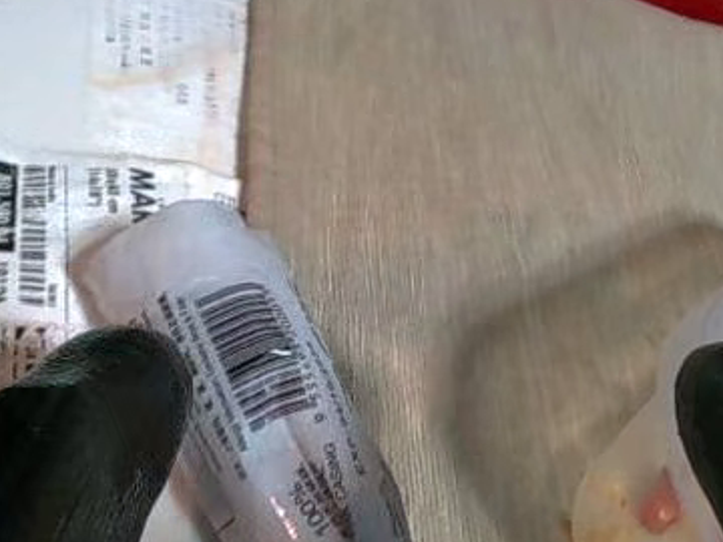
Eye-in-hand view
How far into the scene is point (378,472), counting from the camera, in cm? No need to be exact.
15 centimeters
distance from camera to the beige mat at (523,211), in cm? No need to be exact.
26 centimeters
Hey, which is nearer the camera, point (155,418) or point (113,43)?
point (155,418)
